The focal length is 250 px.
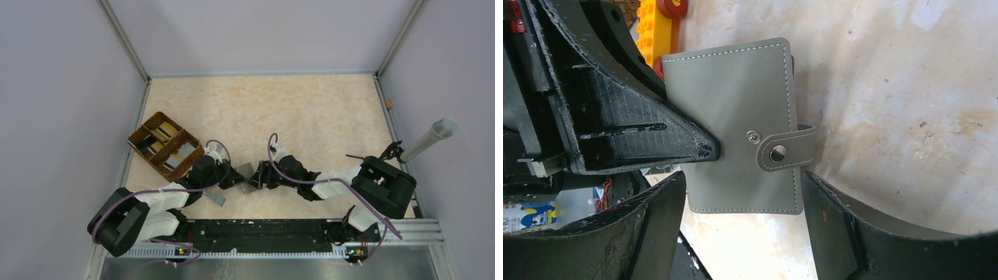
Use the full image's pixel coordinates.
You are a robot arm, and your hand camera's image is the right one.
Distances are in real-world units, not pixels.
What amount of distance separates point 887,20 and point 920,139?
0.210 feet

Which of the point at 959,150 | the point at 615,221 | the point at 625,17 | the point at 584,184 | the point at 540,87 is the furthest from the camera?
the point at 584,184

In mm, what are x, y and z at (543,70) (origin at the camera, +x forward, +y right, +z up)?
(128, -107, 37)

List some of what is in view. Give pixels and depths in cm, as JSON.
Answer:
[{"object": "grey card holder", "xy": [737, 99], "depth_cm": 14.0}]

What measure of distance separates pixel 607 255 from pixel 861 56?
14.6cm

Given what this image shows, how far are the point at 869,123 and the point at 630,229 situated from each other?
0.405 feet

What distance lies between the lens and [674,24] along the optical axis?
259 mm

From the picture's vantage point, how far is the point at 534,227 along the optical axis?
23.34 inches

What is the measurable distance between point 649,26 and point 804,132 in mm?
200

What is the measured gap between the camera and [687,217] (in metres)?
0.257

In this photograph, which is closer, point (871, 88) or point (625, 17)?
point (871, 88)

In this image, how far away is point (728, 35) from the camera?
0.694 ft

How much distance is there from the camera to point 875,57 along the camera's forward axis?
5.29 inches

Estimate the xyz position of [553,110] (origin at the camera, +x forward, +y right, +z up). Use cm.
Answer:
(13.5, -10.7, 1.7)

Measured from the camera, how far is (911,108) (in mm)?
123

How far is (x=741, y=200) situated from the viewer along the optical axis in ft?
0.513

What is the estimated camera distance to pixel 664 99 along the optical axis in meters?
0.151

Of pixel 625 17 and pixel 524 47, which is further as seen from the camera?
pixel 625 17
